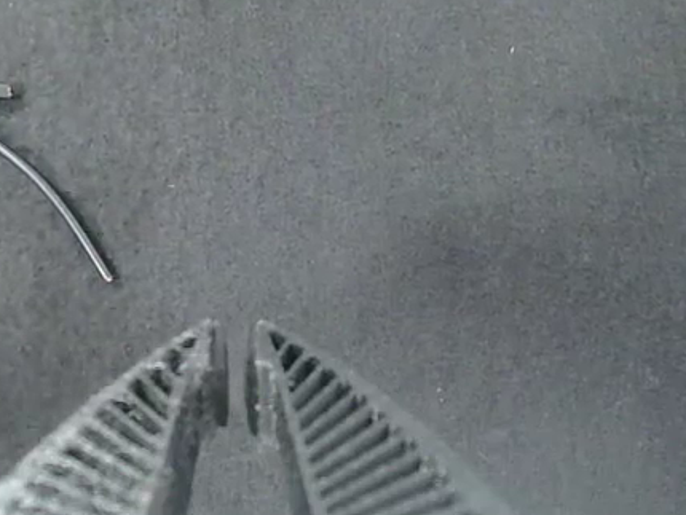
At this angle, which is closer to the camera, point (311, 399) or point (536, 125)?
point (311, 399)

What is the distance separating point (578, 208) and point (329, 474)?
0.149 m

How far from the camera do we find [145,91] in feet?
0.696

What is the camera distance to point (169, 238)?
208 millimetres

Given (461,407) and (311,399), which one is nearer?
(311,399)

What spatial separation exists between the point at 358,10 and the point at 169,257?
0.094 meters

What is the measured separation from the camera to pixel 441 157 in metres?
0.218

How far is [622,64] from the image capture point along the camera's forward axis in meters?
0.226

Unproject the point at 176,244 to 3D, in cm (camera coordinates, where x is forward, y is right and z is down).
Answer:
(20.8, -4.9, -0.4)

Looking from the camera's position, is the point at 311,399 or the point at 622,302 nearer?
the point at 311,399

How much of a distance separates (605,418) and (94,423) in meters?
0.161

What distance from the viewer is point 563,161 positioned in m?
0.221

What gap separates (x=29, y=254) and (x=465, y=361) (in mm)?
130

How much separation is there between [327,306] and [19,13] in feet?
0.419

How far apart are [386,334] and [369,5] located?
0.099 meters

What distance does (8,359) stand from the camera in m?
0.201

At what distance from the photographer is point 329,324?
21.0 centimetres

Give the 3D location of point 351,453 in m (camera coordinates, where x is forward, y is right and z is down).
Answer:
(0.098, 0.001, 0.026)

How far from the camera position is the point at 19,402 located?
0.655 ft

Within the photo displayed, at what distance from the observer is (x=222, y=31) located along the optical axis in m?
0.216

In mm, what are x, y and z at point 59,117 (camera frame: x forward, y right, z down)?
(209, -84, -42)
